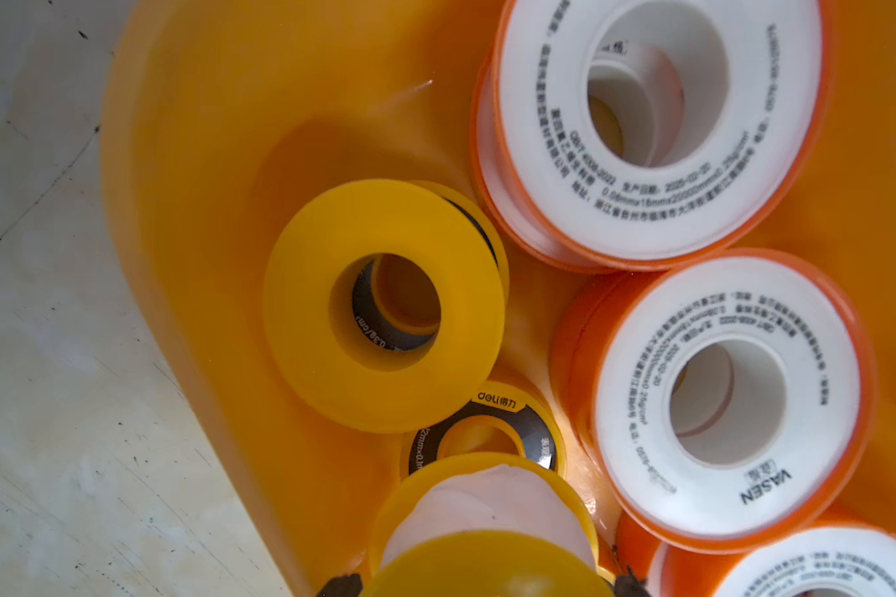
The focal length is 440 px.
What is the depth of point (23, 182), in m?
0.14
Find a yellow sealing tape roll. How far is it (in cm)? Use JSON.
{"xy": [504, 422], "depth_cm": 13.9}
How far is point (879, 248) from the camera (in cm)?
11.0
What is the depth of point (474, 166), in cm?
12.0
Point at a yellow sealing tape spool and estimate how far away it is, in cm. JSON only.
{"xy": [378, 389], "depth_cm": 11.0}
